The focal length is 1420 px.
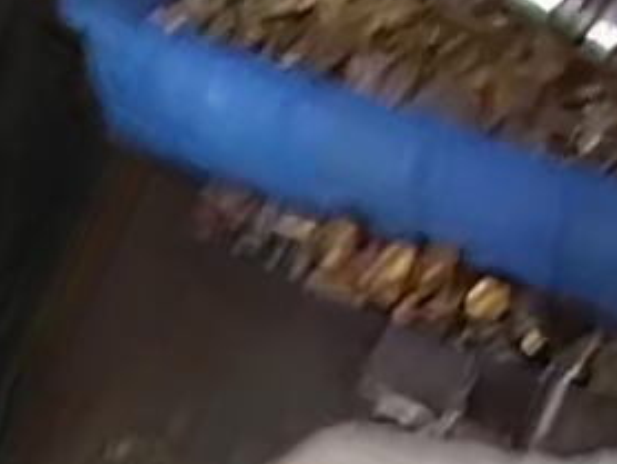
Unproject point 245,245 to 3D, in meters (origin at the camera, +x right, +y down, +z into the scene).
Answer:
(-0.024, 0.005, 0.556)

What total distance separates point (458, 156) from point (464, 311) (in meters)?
0.074

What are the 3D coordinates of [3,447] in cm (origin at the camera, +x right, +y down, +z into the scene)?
(-9.8, 6.9, 46.9)

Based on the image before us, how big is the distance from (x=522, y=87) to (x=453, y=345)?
0.108 meters

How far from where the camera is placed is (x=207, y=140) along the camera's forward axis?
54.4 cm

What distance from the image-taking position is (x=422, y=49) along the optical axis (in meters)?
0.572

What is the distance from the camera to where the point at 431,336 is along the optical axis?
0.525 meters

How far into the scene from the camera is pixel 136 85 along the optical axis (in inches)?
21.09

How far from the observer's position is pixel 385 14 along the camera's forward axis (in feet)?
1.864

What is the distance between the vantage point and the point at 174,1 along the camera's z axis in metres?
0.563

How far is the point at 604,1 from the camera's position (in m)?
0.520

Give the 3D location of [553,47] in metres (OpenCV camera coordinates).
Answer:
(0.095, -0.071, 0.542)

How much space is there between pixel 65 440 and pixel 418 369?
124 mm

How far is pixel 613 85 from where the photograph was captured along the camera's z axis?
0.528 metres

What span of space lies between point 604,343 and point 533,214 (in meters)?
0.063

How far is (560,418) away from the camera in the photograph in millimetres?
491

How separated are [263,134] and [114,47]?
6.4 cm
